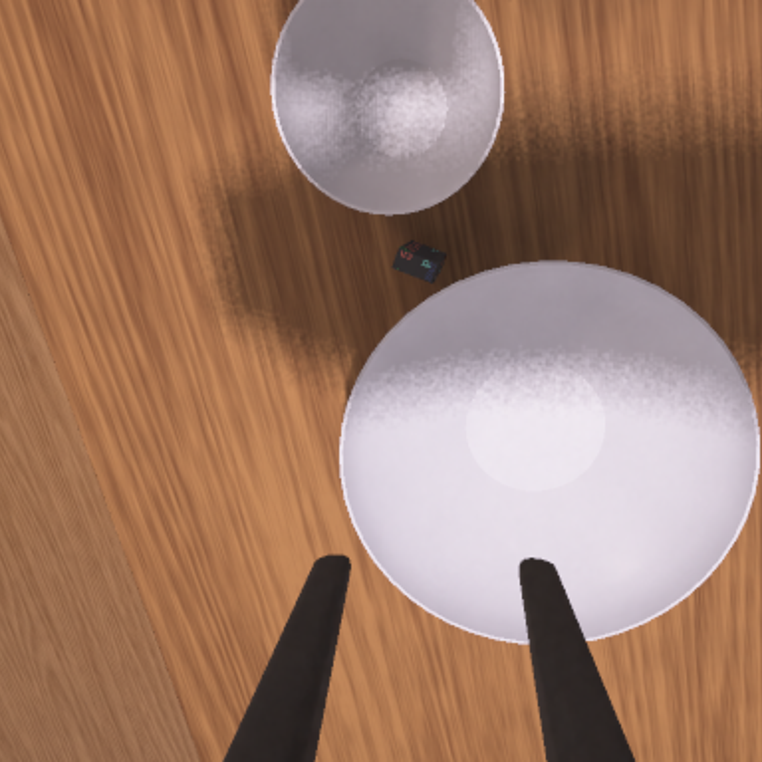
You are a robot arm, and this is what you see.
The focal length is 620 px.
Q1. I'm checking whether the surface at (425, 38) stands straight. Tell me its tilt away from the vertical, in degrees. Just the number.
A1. 37

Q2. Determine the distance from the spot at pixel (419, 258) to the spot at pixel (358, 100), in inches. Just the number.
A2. 4.7

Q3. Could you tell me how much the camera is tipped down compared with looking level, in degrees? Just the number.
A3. 71

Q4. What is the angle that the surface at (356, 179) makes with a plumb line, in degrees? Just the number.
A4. 29

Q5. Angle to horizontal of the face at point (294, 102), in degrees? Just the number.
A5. 69

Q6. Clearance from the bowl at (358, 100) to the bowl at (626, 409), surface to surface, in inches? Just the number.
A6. 1.7

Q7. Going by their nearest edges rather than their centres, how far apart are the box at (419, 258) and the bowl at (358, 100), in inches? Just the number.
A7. 0.7

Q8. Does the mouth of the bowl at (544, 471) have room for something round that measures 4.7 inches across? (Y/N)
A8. Y

